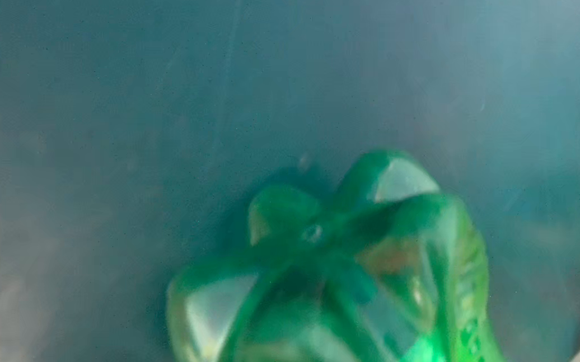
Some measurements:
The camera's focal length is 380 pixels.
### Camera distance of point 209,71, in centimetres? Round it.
9

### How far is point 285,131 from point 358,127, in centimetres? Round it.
2

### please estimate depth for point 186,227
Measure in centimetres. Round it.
9

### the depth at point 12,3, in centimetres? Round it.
8

